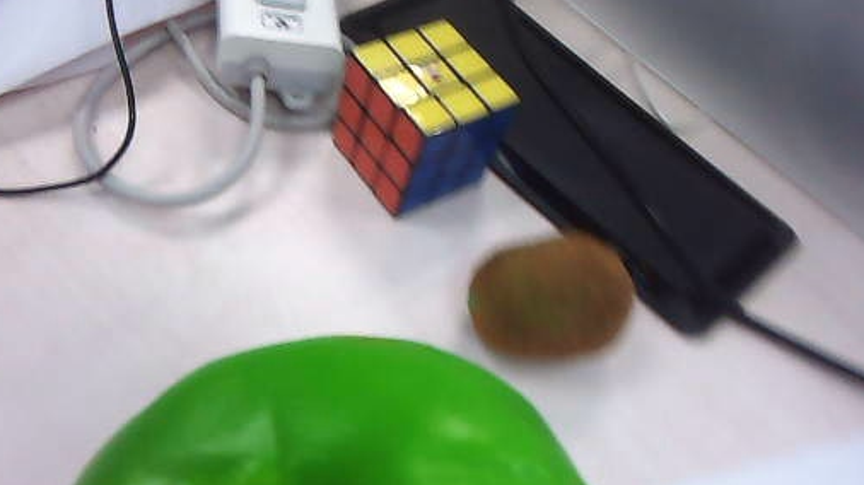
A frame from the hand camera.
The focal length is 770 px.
teleop here, will the kiwi seen at (552, 298) fit between the pads at 9.1cm open? True or false?
True.
How much distance separates the camera from the puzzle cube seen at (419, 110), in cm?
~32.8cm.
